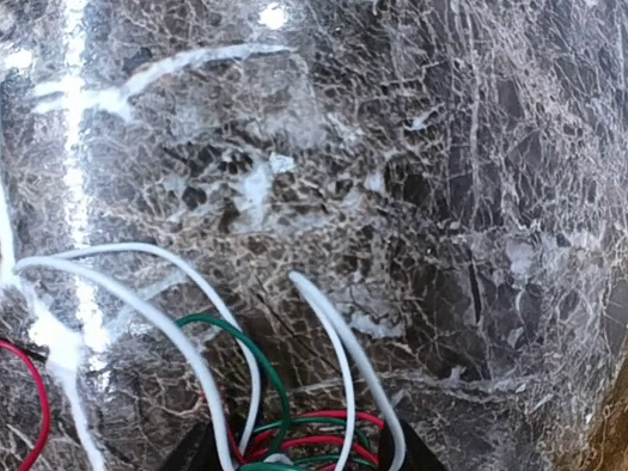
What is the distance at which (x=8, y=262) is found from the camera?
0.088 m

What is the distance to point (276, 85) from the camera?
99 millimetres

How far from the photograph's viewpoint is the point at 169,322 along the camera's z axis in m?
0.096

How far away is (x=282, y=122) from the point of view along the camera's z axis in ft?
0.327

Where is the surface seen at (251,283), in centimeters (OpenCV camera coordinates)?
(-1.5, 1.2, 10.0)

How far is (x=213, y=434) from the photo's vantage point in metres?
0.090

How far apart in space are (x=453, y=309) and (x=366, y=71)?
0.069m

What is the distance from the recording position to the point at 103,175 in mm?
92

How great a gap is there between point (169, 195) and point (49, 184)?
0.033m

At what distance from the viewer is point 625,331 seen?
0.409 ft

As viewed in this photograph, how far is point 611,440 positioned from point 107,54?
22.9 cm

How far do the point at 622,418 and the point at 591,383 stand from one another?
36mm

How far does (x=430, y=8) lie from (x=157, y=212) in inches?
3.77

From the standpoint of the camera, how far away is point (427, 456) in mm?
75

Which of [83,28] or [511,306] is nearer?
[83,28]

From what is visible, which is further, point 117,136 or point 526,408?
point 526,408

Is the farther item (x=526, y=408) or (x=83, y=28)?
(x=526, y=408)

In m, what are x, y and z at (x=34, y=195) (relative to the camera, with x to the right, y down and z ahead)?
(-0.072, -0.010, 0.089)

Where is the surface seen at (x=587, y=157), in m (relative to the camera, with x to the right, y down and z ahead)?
(0.094, -0.027, 0.118)

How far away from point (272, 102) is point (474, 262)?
7.0 cm

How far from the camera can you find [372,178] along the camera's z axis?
0.342 feet
